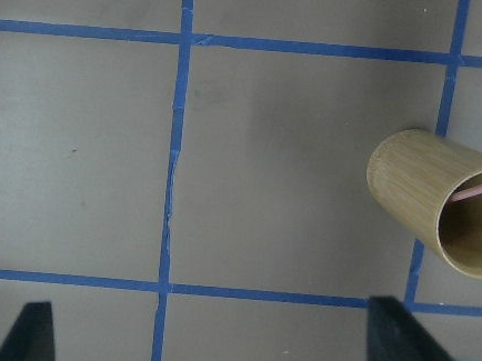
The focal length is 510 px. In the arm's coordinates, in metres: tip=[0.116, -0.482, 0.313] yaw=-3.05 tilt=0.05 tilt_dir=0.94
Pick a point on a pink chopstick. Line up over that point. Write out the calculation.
Pink chopstick: pixel (467, 193)
Where the gripper would land: (193, 143)
Error right in the picture ≈ 0.204 m
Error up in the picture ≈ -0.026 m
Picture right, in the arm's axes = (cos(yaw), sin(yaw)) = (cos(-3.05), sin(-3.05)) = (-0.996, -0.091)
Picture up, in the arm's axes = (-sin(yaw), cos(yaw)) = (0.091, -0.996)
Move = error right * picture right + error up * picture up = 0.204 * (-0.996, -0.091) + (-0.026) * (0.091, -0.996) = (-0.206, 0.007) m
Goal = tip + move = (0.116, -0.482) + (-0.206, 0.007) = (-0.090, -0.475) m
Length of the move = sqrt((-0.206)^2 + 0.007^2) = 0.206 m
Already lined up (within 0.02 m)? 0.206 >= 0.02, so no
